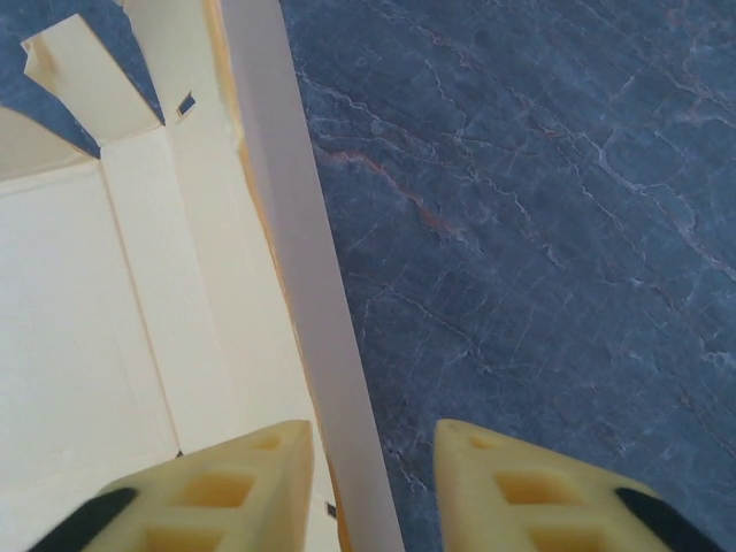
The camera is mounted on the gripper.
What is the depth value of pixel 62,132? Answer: approximately 272 mm
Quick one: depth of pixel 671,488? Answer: approximately 201 mm
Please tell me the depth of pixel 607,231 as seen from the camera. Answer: approximately 239 mm
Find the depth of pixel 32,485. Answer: approximately 203 mm
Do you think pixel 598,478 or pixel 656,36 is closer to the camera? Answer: pixel 598,478
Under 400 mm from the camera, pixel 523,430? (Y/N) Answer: Y
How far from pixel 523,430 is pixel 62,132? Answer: approximately 312 mm
